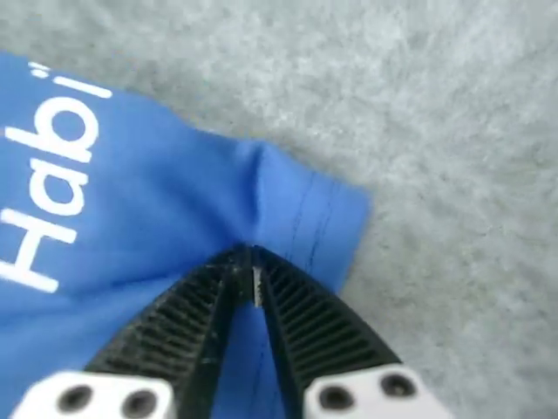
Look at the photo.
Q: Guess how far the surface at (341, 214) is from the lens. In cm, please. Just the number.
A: 11.7
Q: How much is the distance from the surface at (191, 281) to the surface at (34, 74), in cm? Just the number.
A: 7.2
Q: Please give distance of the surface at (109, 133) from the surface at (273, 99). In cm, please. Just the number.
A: 4.8
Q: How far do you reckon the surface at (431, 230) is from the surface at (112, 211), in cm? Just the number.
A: 9.6
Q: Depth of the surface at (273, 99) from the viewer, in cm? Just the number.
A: 11.1
